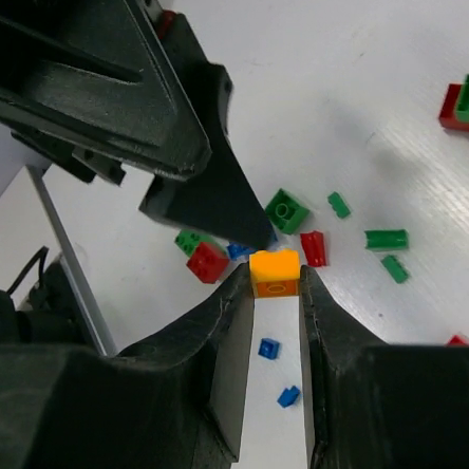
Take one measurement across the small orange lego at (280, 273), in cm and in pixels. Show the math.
Physical span ≈ 1.6 cm
Opposite edges: (250, 275), (299, 272)
Span in pixels = sqrt((299 - 250)^2 + (275 - 272)^2) = 49 px
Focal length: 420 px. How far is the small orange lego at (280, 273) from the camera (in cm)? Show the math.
Depth = focal length * physical span / span in pixels = 420 * 1.6 / 49 = 13.7 cm
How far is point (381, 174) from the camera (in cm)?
37.6
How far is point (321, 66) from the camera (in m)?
0.43
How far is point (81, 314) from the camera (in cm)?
52.5
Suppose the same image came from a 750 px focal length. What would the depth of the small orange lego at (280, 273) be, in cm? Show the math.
Depth = focal length * physical span / span in pixels = 750 * 1.6 / 49 = 24.5 cm
